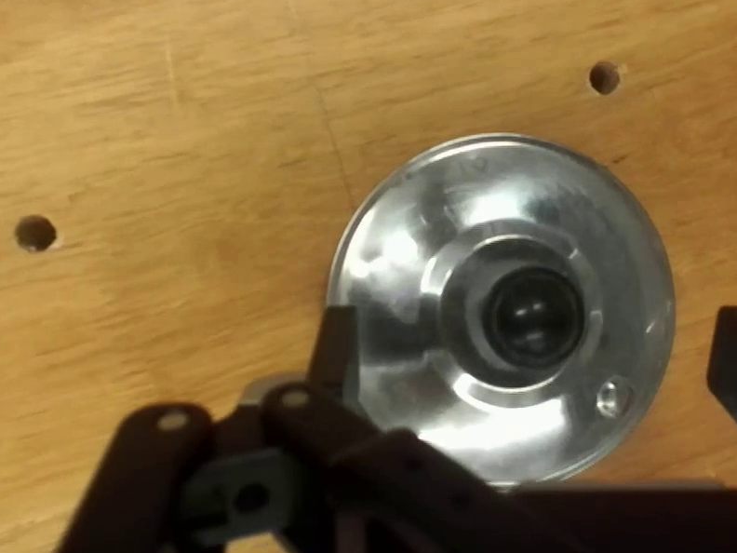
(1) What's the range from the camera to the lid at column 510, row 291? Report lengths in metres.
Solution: About 0.182 m.
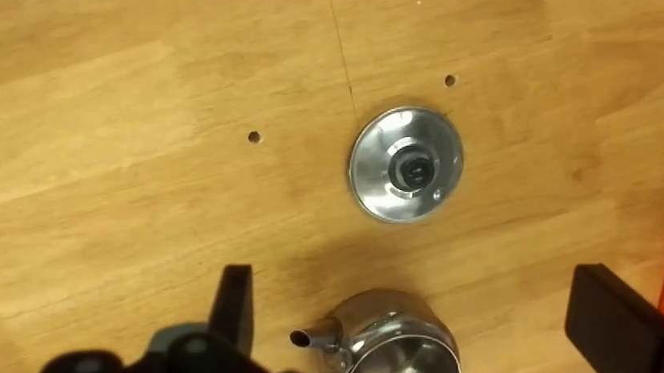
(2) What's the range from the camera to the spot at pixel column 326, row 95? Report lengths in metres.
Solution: About 0.455 m.
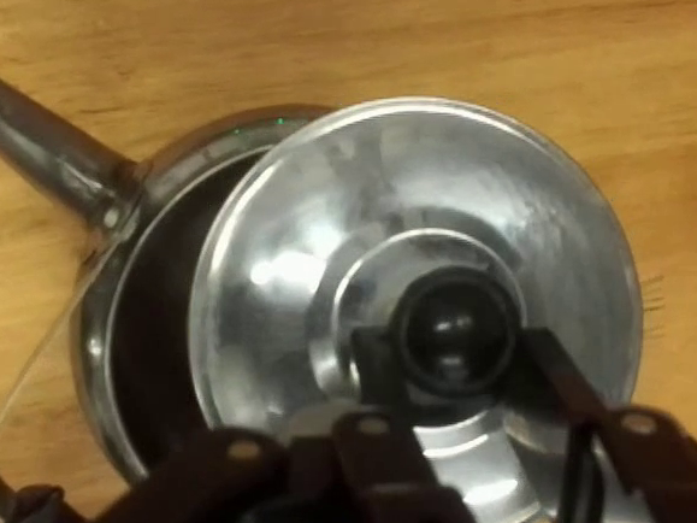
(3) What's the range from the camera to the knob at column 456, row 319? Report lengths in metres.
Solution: About 0.173 m.
